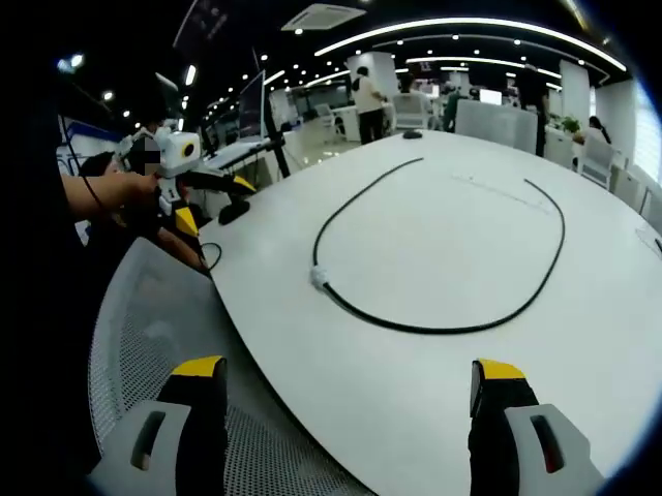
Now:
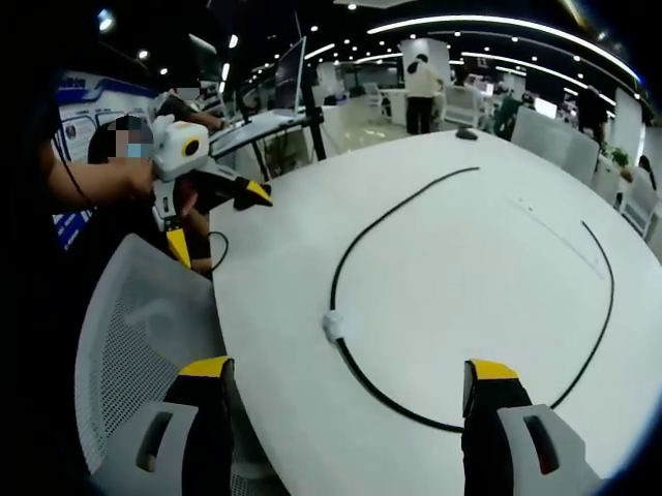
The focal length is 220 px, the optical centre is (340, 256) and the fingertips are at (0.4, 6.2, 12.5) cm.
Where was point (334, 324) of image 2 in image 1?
[319, 274]
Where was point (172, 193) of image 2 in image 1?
[175, 186]
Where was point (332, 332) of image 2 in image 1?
[319, 279]
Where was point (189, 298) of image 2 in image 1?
[194, 292]
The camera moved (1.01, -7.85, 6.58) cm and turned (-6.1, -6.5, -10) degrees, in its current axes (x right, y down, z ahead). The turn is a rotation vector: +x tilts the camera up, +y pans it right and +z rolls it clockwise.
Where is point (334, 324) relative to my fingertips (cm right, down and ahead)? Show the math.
In image 1: (319, 274)
Lens distortion: small
With the camera's turn undone = (319, 274) rotated by (6.1, 6.5, 10) degrees = (343, 249)
Shift in y = 249 - 324 = -75 px
Pixels from centre = 249 - 256 = -7 px
Depth = (focal length * move down - pixels from centre * move ahead) / shift = (220 * (-7.85) - (-7) * 6.58) / (-75) = (-1727 - (-46.06)) / (-75) = -1680.94 / (-75) = 22.4 cm
Right of the camera ≈ -0.6 cm
Down from the camera ≈ 7.2 cm
From the fingertips = (right, down, depth) - fingertips = (-0.6, 7.2, 22.4) - (0.4, 6.2, 12.5) = (-1.0, 1.0, 9.9) cm
Between the fingers? no
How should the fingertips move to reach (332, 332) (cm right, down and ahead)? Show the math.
In image 1: (319, 279)
Lens distortion: small
With the camera's turn undone = (319, 279) rotated by (6.1, 6.5, 10) degrees = (342, 254)
Shift in y = 254 - 332 = -78 px
Pixels from centre = 254 - 256 = -2 px
Depth = (focal length * move down - pixels from centre * move ahead) / shift = (220 * (-7.85) - (-2) * 6.58) / (-78) = (-1727 - (-13.16)) / (-78) = -1713.84 / (-78) = 22.0 cm
Right of the camera ≈ -0.8 cm
Down from the camera ≈ 8.0 cm
From the fingertips = (right, down, depth) - fingertips = (-0.8, 8.0, 22.0) - (0.4, 6.2, 12.5) = (-1.2, 1.8, 9.5) cm
Between the fingers? no
